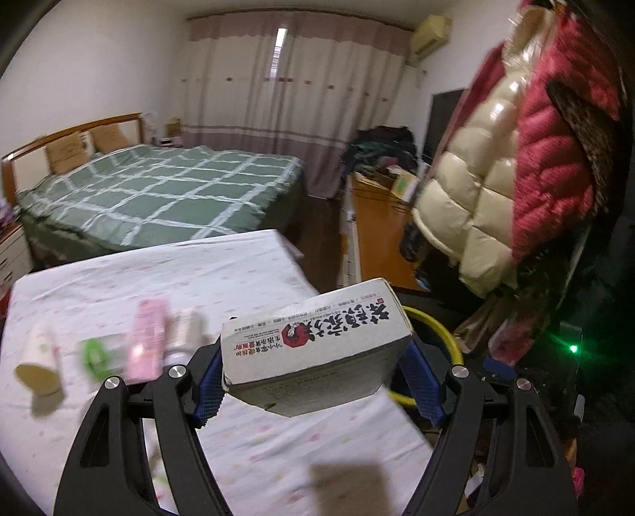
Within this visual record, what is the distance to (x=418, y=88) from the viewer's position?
2.15 m

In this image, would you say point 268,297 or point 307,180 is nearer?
point 268,297

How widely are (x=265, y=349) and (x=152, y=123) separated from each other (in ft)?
11.71

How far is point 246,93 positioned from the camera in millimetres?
2454

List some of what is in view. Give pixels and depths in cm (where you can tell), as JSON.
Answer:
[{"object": "white bottle", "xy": [184, 337], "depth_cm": 24.5}, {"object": "paper cup", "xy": [38, 366]}, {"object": "yellow-rimmed bin", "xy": [436, 329], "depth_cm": 46.7}, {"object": "pink carton", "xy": [146, 341], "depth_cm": 22.0}, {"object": "wooden desk", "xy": [380, 222], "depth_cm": 123.7}, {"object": "green wrapper", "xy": [93, 353]}]

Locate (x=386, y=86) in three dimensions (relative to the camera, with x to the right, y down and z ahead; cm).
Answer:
(87.1, -212.3, 230.8)

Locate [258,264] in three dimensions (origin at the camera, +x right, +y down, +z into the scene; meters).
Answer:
(-0.105, 0.004, 0.445)

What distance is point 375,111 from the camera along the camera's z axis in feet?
8.22

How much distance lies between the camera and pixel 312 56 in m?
2.17

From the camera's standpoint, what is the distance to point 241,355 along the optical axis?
0.09 m

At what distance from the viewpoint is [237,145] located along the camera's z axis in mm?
2800

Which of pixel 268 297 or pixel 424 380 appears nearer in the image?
pixel 424 380

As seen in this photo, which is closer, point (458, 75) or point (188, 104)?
point (458, 75)

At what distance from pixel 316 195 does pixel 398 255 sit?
7.388 ft

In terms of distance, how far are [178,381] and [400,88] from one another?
129.15 inches

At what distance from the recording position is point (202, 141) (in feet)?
9.05

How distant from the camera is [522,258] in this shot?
0.32 m

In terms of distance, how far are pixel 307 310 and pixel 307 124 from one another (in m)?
3.06
